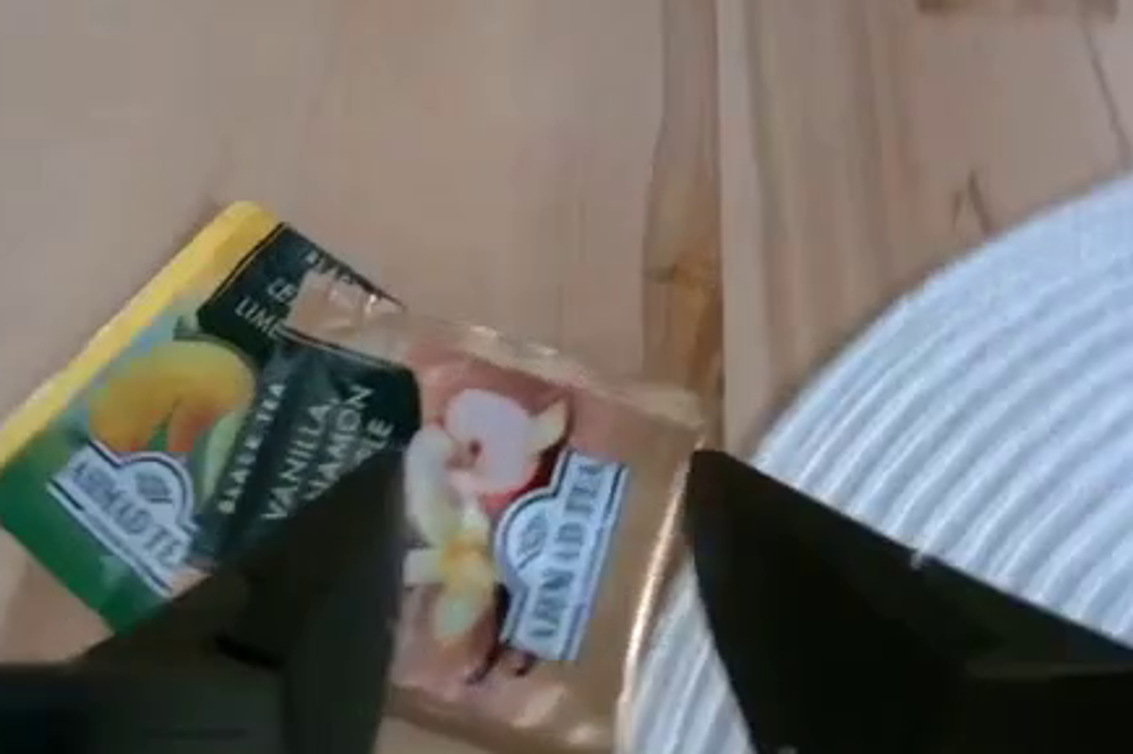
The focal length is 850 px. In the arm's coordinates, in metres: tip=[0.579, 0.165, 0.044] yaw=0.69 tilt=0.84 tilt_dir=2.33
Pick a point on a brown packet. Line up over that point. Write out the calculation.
Brown packet: at (505, 543)
Where the gripper would land: (562, 548)
Offset right in the image ≈ -0.009 m
Offset up in the image ≈ 0.001 m
Image right, in the arm's axes = (cos(yaw), sin(yaw)) = (cos(0.69), sin(0.69)) = (0.771, 0.637)
Image up, in the arm's axes = (-sin(yaw), cos(yaw)) = (-0.637, 0.771)
Move = offset right × image right + offset up × image up = -0.009 × (0.771, 0.637) + 0.001 × (-0.637, 0.771) = (-0.008, -0.005) m
New position = tip + move = (0.579, 0.165) + (-0.008, -0.005) = (0.571, 0.160) m
Length of the move = √((-0.008)² + (-0.005)²) = 0.009 m
Already lined up (within 0.02 m)? 0.009 < 0.02, so yes
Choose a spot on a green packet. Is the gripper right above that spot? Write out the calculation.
Green packet: at (165, 455)
Where the gripper would land: (562, 548)
Offset right in the image ≈ -0.070 m
Offset up in the image ≈ 0.017 m
Image right, in the arm's axes = (cos(yaw), sin(yaw)) = (cos(0.69), sin(0.69)) = (0.771, 0.637)
Image up, in the arm's axes = (-sin(yaw), cos(yaw)) = (-0.637, 0.771)
Move = offset right × image right + offset up × image up = -0.070 × (0.771, 0.637) + 0.017 × (-0.637, 0.771) = (-0.065, -0.031) m
New position = tip + move = (0.579, 0.165) + (-0.065, -0.031) = (0.514, 0.134) m
Length of the move = √((-0.065)² + (-0.031)²) = 0.072 m
Lined up (within 0.02 m)? 0.072 ≥ 0.02, so no
